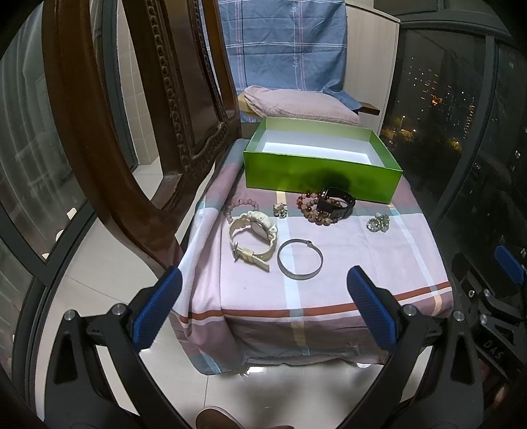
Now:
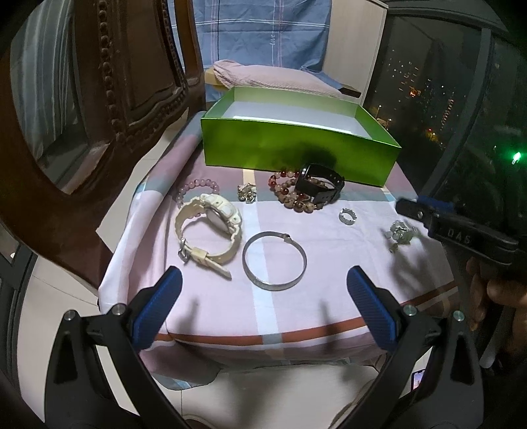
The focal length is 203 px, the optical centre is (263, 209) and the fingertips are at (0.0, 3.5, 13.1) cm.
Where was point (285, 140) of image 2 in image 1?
[309, 168]
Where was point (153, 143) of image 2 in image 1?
[208, 171]
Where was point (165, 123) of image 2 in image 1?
[214, 154]
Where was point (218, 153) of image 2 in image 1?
[255, 177]
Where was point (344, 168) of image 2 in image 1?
[356, 189]
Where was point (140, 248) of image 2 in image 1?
[204, 249]
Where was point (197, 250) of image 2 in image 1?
[246, 250]
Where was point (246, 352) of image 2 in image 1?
[276, 324]
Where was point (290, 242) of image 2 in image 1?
[311, 246]
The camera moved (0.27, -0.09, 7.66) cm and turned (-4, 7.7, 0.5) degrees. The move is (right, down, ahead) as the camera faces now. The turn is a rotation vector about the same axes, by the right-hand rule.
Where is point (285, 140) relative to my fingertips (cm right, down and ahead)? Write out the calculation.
Same point in image 1: (309, 168)
Lens distortion: too large to triangulate
Estimated depth: about 23.9 cm
Right of the camera: about 2.7 cm
Down from the camera: about -8.5 cm
Offset = (right, down, depth) - fingertips = (2.7, -8.5, 23.9) - (0.0, 3.5, 13.1) = (2.7, -12.0, 10.8) cm
Between the fingers? no
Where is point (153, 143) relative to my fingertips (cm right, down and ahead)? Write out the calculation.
Same point in image 1: (208, 171)
Lens distortion: too large to triangulate
Estimated depth: about 19.2 cm
Right of the camera: about -12.2 cm
Down from the camera: about -7.3 cm
Offset = (right, down, depth) - fingertips = (-12.2, -7.3, 19.2) - (0.0, 3.5, 13.1) = (-12.2, -10.8, 6.1) cm
Between the fingers? no
